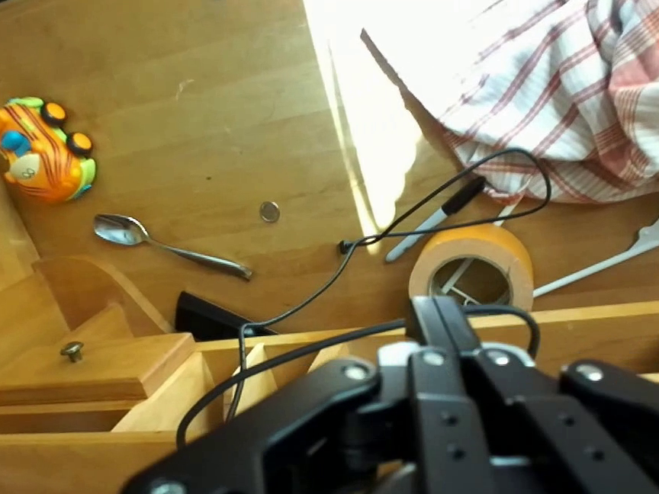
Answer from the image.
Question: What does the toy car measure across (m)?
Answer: about 0.085 meters

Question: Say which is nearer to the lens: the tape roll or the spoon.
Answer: the tape roll

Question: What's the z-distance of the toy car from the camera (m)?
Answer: about 0.633 meters

